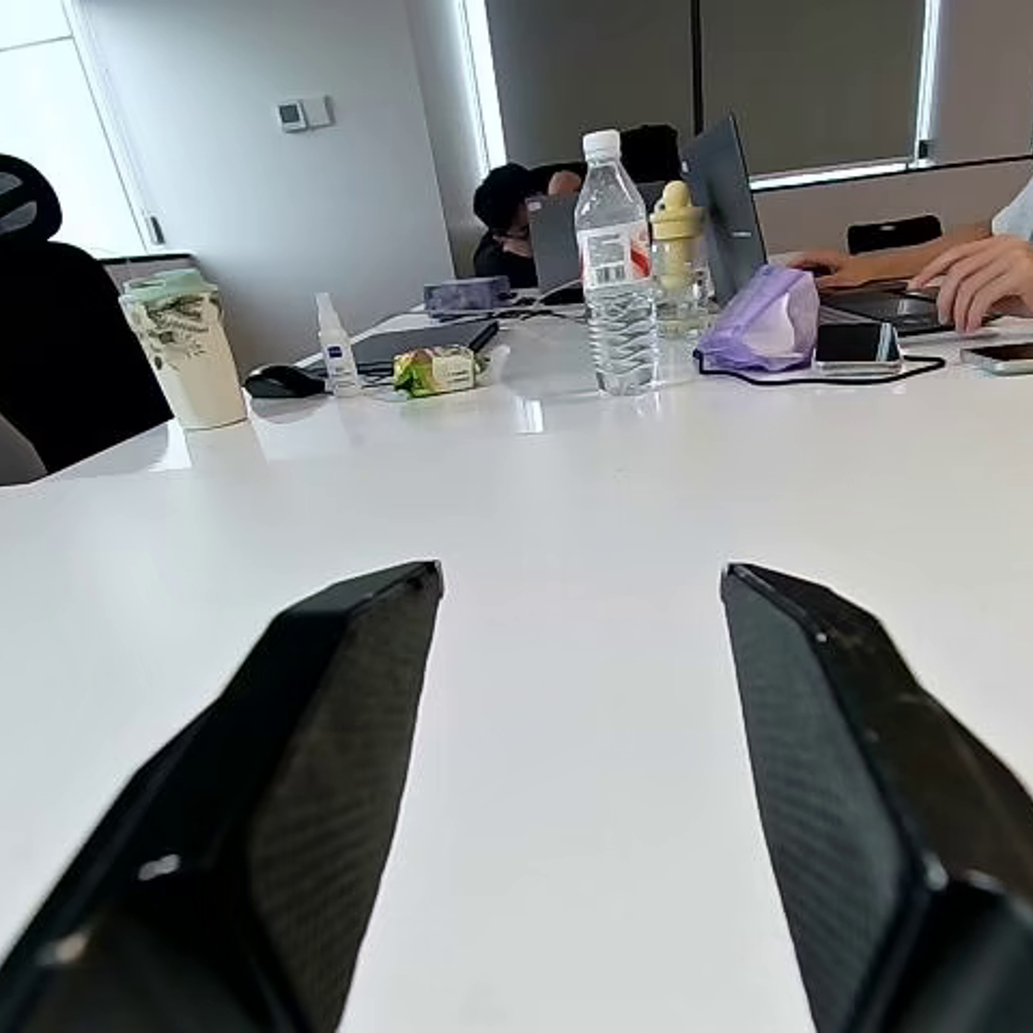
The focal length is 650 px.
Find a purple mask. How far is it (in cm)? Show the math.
Location: (767, 323)
Edges: (715, 319), (816, 319)
Apparent size = 816 - 715 = 101 px
Physical size: about 10.8 cm
Depth = focal length * physical size / apparent size = 650 * 10.8 / 101 = 69.5 cm
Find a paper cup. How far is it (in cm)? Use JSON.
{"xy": [190, 347], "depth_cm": 66.0}
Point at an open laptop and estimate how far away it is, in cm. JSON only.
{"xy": [726, 205], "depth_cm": 79.3}
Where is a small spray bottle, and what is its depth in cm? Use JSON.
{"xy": [341, 347], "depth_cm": 76.4}
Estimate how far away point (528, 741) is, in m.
0.231
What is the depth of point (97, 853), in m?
0.052
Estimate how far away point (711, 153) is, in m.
0.787
